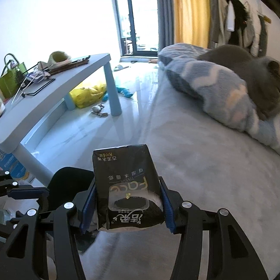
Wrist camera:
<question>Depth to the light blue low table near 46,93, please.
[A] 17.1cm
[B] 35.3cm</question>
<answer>B</answer>
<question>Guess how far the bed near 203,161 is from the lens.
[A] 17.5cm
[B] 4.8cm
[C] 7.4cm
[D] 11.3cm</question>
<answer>A</answer>
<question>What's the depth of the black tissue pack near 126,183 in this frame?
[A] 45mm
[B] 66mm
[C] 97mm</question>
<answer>C</answer>
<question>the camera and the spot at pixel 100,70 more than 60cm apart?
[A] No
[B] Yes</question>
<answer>B</answer>
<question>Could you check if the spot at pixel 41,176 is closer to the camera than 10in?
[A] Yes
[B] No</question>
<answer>B</answer>
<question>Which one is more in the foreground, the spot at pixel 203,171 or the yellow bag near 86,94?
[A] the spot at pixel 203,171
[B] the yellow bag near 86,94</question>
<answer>A</answer>
